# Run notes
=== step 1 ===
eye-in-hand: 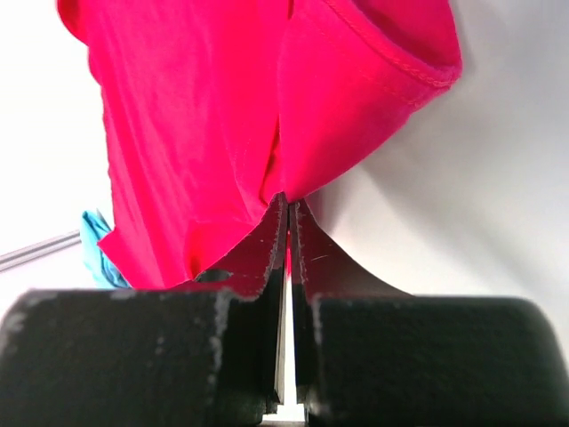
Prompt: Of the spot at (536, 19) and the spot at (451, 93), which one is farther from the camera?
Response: spot at (451, 93)

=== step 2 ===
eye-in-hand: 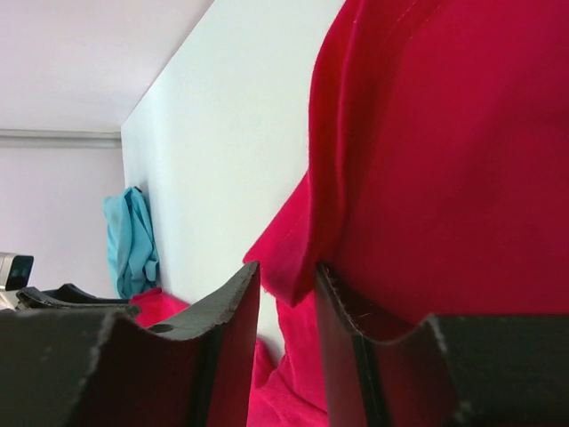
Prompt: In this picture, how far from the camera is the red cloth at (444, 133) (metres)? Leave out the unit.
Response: 0.106

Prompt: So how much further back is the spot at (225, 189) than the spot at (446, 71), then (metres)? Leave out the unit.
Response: 0.185

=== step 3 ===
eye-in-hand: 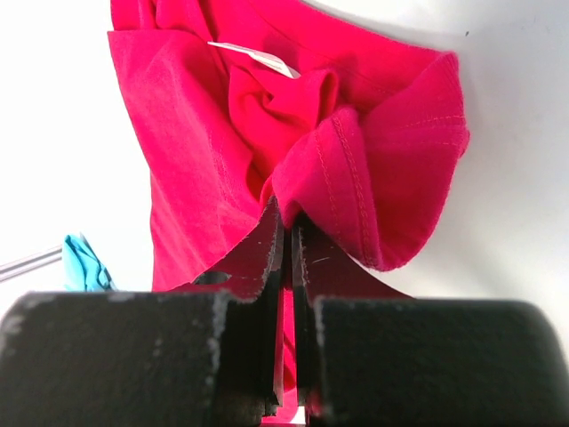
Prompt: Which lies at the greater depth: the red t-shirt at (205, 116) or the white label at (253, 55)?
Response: red t-shirt

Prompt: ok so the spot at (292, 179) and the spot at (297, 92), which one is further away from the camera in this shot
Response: spot at (297, 92)

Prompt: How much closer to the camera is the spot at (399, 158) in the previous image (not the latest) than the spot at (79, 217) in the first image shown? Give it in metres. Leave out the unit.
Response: 0.609

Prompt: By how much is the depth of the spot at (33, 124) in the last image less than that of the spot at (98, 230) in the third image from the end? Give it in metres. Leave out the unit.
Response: 0.140

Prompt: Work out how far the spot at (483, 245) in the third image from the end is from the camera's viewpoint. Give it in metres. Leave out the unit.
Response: 0.155

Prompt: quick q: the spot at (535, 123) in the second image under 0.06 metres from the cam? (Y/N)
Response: N

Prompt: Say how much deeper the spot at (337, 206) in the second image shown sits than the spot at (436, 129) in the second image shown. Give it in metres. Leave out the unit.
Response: 0.029

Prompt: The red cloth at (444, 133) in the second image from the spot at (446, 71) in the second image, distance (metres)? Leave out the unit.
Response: 0.018

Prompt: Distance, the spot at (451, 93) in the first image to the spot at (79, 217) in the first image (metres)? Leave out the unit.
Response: 0.782

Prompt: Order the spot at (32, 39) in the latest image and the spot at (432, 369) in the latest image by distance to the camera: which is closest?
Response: spot at (432, 369) in the latest image

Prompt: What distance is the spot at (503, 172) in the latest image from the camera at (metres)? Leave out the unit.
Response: 0.115

